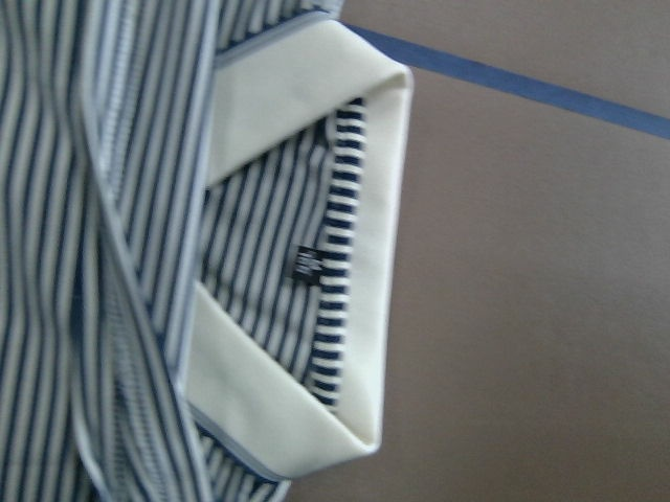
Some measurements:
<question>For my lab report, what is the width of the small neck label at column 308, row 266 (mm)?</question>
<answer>11 millimetres</answer>
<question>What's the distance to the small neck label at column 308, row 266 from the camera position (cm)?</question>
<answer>19.6 centimetres</answer>
